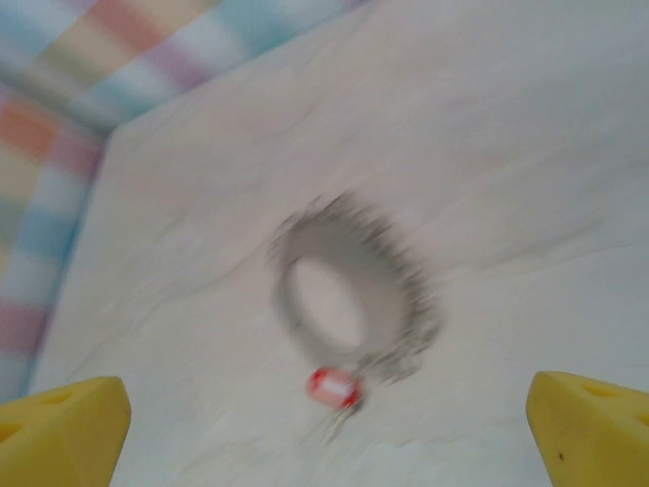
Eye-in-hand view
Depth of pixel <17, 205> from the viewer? 713 mm
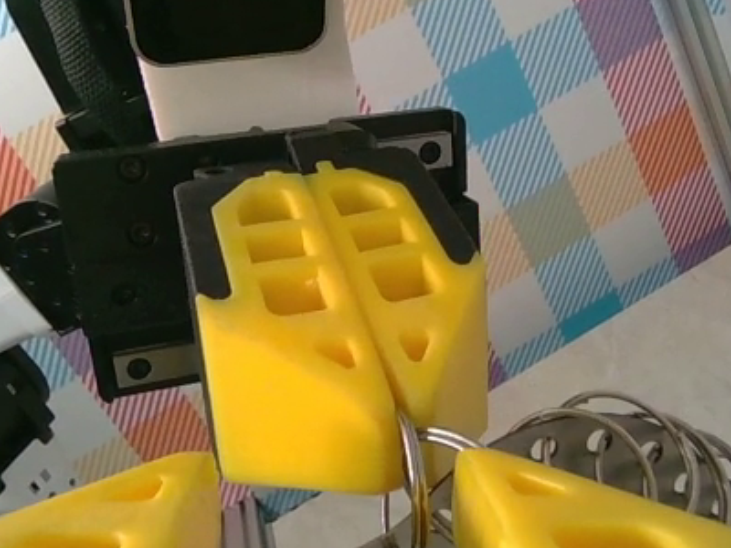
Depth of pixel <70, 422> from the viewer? 815 mm
